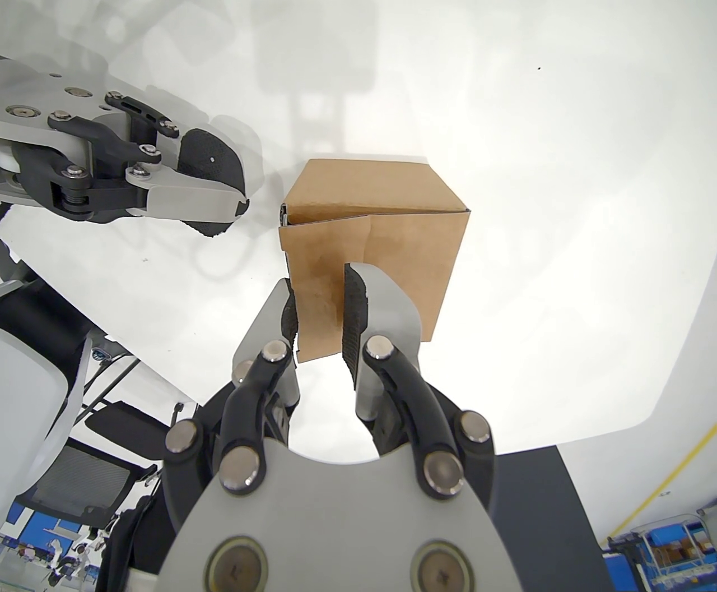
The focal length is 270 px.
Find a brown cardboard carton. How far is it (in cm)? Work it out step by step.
Position in the image: (392, 216)
Endpoints: (287, 263), (461, 237)
Size in the image = √((461 - 287)² + (263 - 237)²) = 176 px
True size ≈ 8.2 cm
Distance = focal length × true size / size in the image = 270 × 8.2 / 176 = 12.6 cm
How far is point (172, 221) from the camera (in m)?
0.21
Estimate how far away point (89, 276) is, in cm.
25.0
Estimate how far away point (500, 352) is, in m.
0.29
